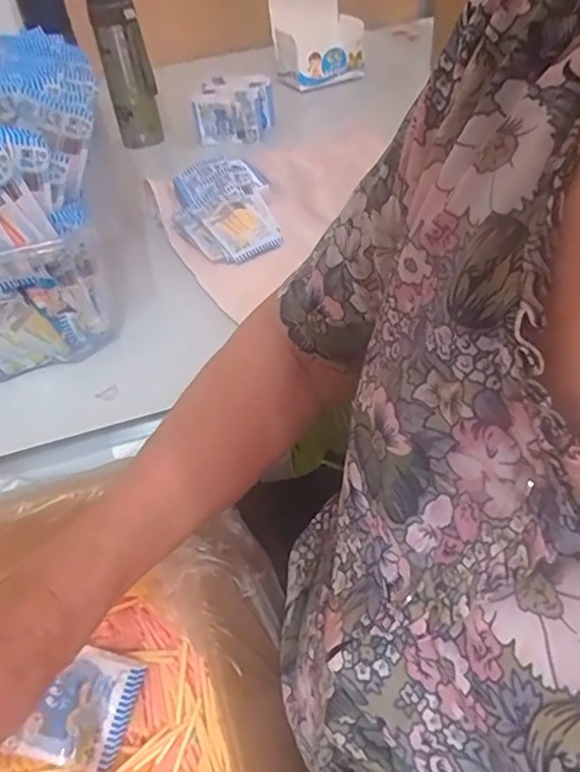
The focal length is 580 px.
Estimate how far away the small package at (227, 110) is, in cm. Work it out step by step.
Edge pixels: (193, 109), (274, 110)
True size ≈ 13.1 cm
Apparent size = √((274 − 193)² + (110 − 109)²) = 81 px
Depth = focal length × true size / apparent size = 580 × 13.1 / 81 = 93.8 cm
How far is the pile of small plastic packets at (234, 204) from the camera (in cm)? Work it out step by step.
Edge pixels: (172, 219), (275, 220)
True size ≈ 12.3 cm
Apparent size = √((275 − 172)² + (220 − 219)²) = 103 px
Depth = focal length × true size / apparent size = 580 × 12.3 / 103 = 69.3 cm
